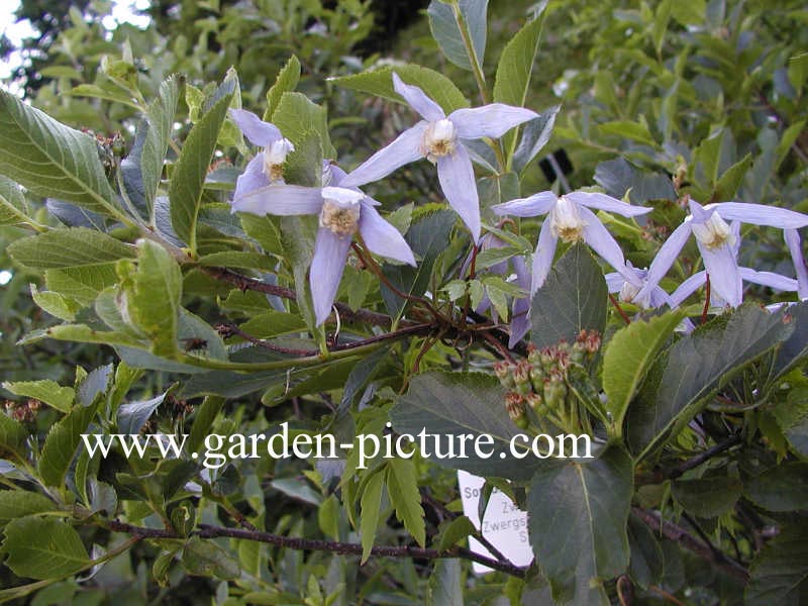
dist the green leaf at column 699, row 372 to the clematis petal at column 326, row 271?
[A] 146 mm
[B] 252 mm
A
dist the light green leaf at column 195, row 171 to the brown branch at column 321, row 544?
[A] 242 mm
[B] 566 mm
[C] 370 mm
A
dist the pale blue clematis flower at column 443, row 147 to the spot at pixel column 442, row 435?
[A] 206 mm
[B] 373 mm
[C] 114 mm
C
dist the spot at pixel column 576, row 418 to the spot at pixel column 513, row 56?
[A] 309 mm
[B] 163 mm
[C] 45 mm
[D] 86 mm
B
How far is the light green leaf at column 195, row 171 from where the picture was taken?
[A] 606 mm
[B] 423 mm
B
